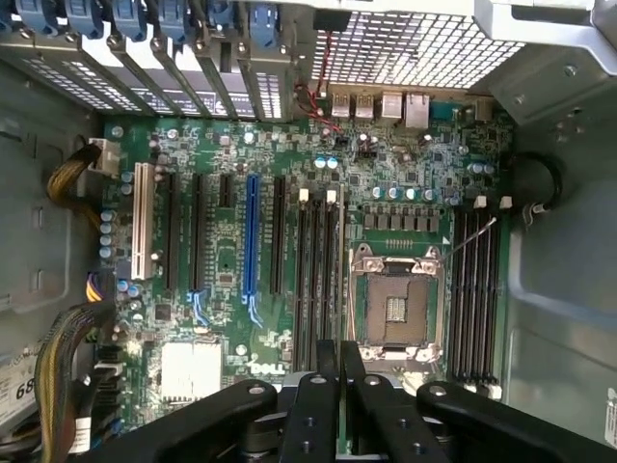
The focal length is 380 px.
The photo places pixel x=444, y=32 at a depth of 18.7 centimetres.
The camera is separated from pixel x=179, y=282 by 29.4 centimetres.
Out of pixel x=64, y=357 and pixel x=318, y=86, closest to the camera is pixel x=64, y=357.
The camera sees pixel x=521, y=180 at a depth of 29.3 centimetres.
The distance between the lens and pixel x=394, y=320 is 30.1 centimetres.
